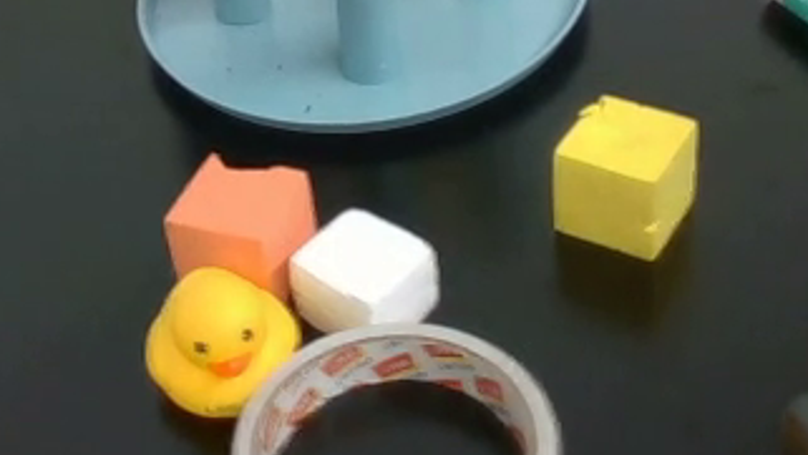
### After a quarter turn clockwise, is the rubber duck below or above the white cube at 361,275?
above

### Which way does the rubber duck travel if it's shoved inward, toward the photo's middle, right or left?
right

